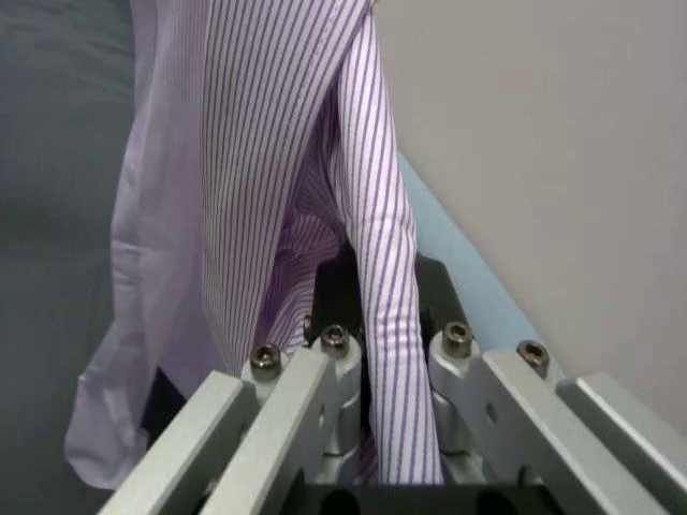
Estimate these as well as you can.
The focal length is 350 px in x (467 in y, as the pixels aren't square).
Input: What's the depth to the spot at pixel column 594, row 238, in mm? Return JSON.
Output: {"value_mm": 566}
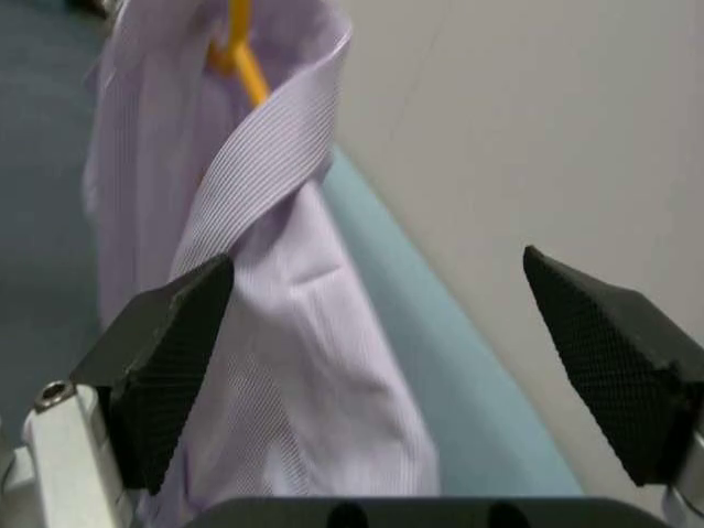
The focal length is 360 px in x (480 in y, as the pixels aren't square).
Input: What's the depth to the spot at pixel column 508, row 86, in mm? Return JSON.
Output: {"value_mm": 634}
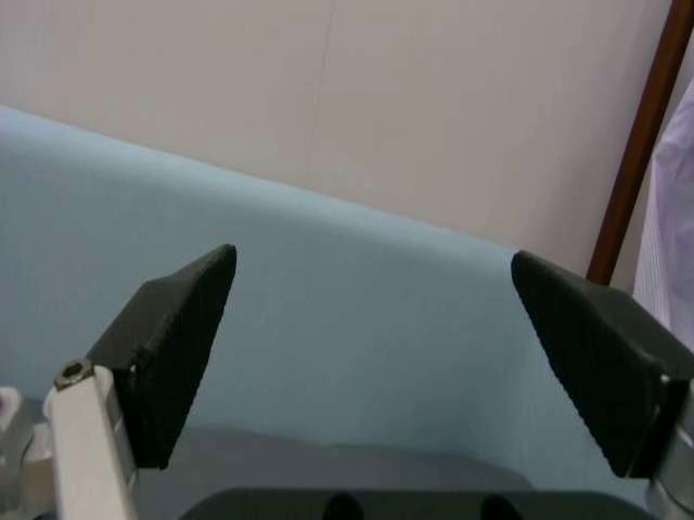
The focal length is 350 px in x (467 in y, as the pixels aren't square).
Input: What's the depth to the spot at pixel column 434, row 287, in mm? Return JSON.
Output: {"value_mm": 383}
